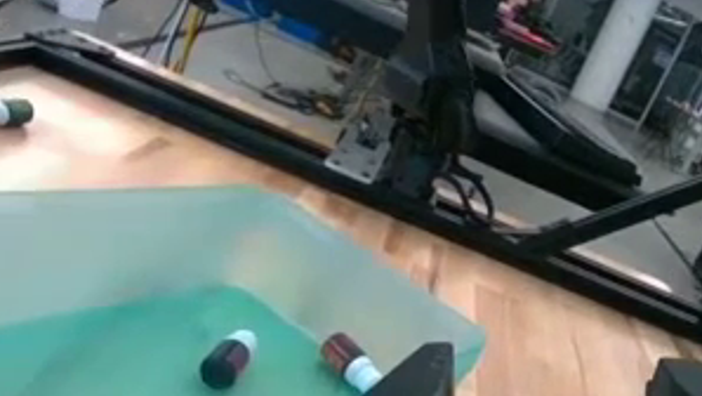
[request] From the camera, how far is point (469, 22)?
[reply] approximately 71.4 centimeters
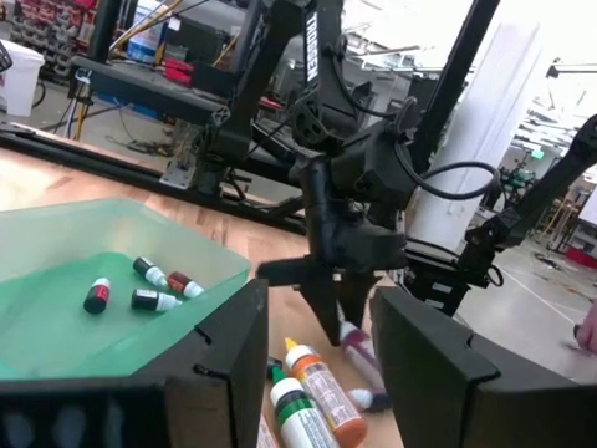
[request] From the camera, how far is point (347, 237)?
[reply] approximately 36.7 centimeters
